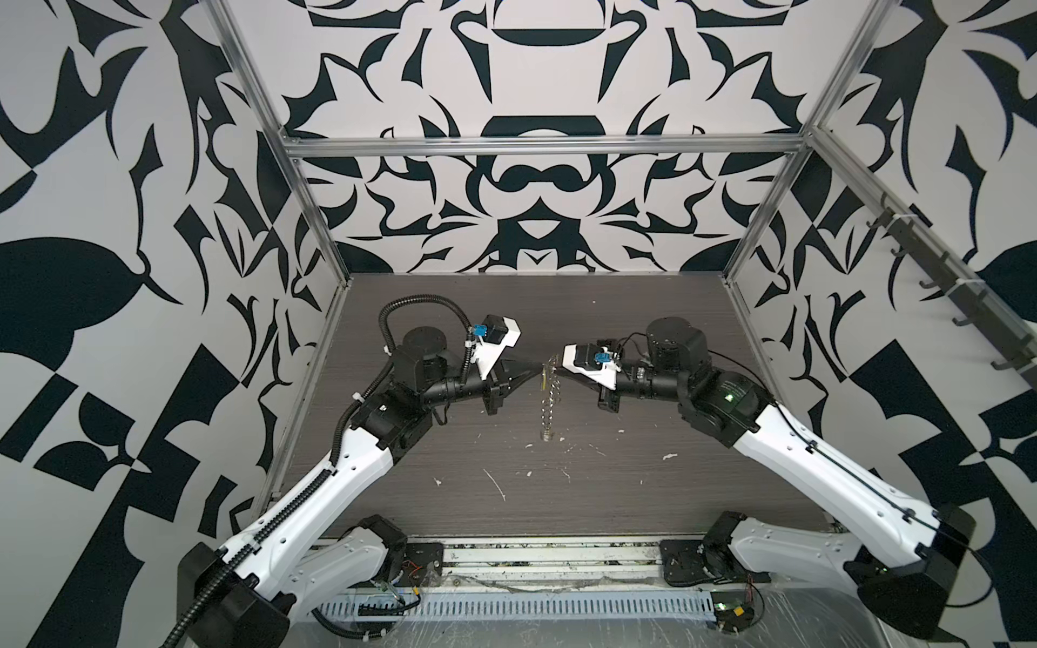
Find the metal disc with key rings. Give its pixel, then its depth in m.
(550, 395), 0.650 m
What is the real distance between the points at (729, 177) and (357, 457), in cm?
104.2
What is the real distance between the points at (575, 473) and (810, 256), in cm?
73.2
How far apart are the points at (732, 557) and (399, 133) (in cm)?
104.8
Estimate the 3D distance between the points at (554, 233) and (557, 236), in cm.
2.0
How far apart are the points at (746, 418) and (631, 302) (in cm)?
73.9
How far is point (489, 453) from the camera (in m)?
0.894
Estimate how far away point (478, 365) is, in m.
0.605
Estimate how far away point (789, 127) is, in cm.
94.1
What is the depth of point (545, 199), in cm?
108.8
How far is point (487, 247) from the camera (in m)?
1.197
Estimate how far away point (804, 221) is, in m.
0.958
